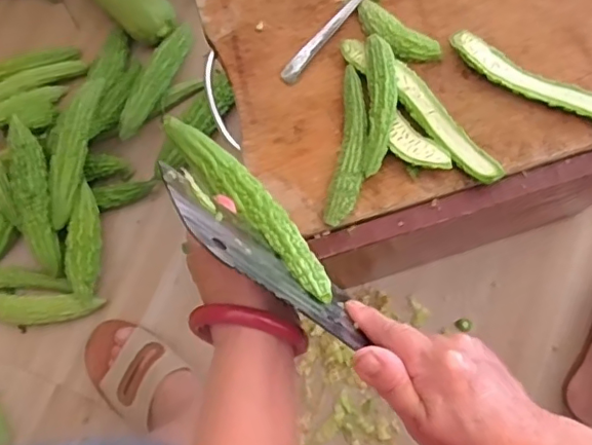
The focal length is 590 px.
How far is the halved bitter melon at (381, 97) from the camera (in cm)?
52.7
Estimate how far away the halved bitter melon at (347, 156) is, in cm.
52.4
